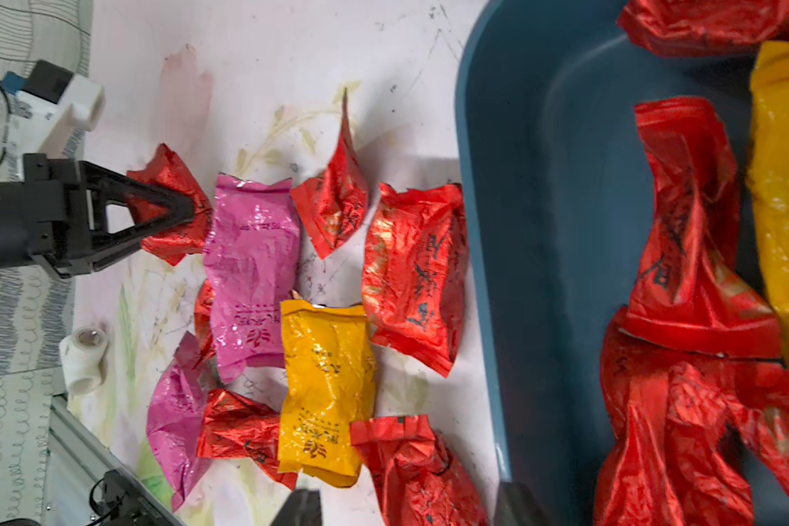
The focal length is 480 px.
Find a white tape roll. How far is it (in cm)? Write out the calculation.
Location: (87, 358)
Endpoints: (80, 329), (91, 391)
Apparent size = sqrt((91 - 80)^2 + (391 - 329)^2) = 63 px
Real size: about 6.9 cm
Depth = focal length * real size / apparent size = 480 * 6.9 / 63 = 52.6 cm
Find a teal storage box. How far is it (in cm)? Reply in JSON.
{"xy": [510, 192], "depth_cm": 21.3}
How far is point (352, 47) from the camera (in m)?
0.334
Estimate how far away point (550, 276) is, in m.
0.227
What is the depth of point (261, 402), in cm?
36.3
